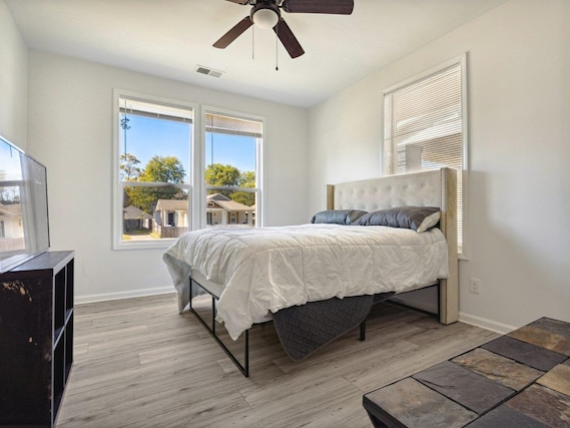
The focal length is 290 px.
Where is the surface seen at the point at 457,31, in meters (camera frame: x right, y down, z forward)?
(1.61, -1.70, 2.74)

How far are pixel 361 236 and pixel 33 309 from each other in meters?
1.90

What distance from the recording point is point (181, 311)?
9.47 ft

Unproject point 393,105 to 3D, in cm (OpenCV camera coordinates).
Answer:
(127, -127, 344)

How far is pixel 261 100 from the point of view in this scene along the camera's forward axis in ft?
14.5

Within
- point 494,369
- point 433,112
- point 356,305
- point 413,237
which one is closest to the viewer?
point 494,369

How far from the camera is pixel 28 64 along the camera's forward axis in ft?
9.81

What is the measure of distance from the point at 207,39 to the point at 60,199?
2.29 metres

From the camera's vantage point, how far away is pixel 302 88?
4.05m

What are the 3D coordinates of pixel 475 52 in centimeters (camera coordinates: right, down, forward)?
(169, -144, 261)

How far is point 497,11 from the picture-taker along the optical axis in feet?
8.04

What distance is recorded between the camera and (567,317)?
2070mm

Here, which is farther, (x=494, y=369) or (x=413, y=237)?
(x=413, y=237)

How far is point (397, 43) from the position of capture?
2977 millimetres

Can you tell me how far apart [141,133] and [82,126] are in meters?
0.61

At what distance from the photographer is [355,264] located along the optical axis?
2012 millimetres

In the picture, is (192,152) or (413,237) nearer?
(413,237)

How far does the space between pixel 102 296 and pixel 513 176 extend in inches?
165

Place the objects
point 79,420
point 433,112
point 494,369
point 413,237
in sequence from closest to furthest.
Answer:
point 494,369 < point 79,420 < point 413,237 < point 433,112

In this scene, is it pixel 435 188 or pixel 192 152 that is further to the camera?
pixel 192 152

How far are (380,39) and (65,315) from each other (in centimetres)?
341

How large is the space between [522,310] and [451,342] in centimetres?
64

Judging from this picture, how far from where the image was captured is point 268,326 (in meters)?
2.56
